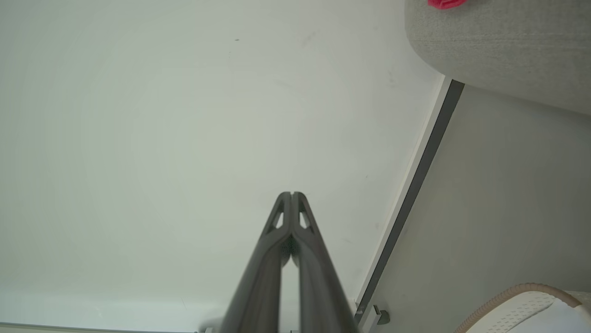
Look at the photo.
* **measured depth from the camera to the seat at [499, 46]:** 18.1 centimeters
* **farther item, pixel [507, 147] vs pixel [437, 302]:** Pixel [437, 302]
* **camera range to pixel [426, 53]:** 29.5 centimeters
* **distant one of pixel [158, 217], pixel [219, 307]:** Pixel [219, 307]
